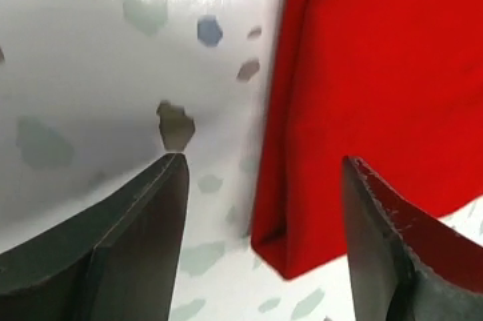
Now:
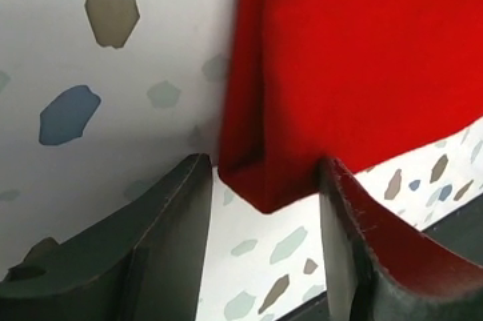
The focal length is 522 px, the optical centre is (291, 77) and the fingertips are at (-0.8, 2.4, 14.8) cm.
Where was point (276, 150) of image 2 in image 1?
[294, 228]
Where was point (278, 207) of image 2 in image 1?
[298, 273]
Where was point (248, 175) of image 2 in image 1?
[275, 246]
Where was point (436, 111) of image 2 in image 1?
[435, 192]
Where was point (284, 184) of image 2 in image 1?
[303, 252]
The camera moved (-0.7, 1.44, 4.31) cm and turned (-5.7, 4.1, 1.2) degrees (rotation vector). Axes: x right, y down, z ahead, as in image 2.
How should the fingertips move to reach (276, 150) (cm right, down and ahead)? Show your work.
In image 1: (294, 228)
Lens distortion: small
Without the rotation = (294, 228) rotated by (5.7, -4.1, -1.2) degrees = (259, 174)
Parallax in y = 174 − 150 = 24 px
Pixels from centre = 174 − 77 = 97 px
Depth = (focal length × move down − pixels from centre × move ahead) / parallax = (522 × 1.44 − 97 × 4.31) / 24 = (751.68 − 418.07) / 24 = 333.61 / 24 = 13.9 cm
Right of the camera = (x − centre x) × depth / focal length = (276 − 291) × 13.9 / 522 = -0.4 cm
Down from the camera = (y − centre y) × depth / focal length = (150 − 77) × 13.9 / 522 = 1.9 cm
From the fingertips = (right, down, depth) − fingertips = (-0.4, 1.9, 13.9) − (-0.8, 2.4, 14.8) = (0.4, -0.5, -0.9) cm
Between the fingers? maybe
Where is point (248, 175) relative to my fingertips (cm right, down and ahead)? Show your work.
In image 1: (275, 246)
Lens distortion: small
Without the rotation = (275, 246) rotated by (5.7, -4.1, -1.2) degrees = (241, 192)
Parallax in y = 192 − 175 = 17 px
Pixels from centre = 192 − 77 = 115 px
Depth = (focal length × move down − pixels from centre × move ahead) / parallax = (522 × 1.44 − 115 × 4.31) / 17 = (751.68 − 495.65) / 17 = 256.03 / 17 = 15.1 cm
Right of the camera = (x − centre x) × depth / focal length = (248 − 291) × 15.1 / 522 = -1.2 cm
Down from the camera = (y − centre y) × depth / focal length = (175 − 77) × 15.1 / 522 = 2.8 cm
From the fingertips = (right, down, depth) − fingertips = (-1.2, 2.8, 15.1) − (-0.8, 2.4, 14.8) = (-0.4, 0.4, 0.3) cm
Between the fingers? yes
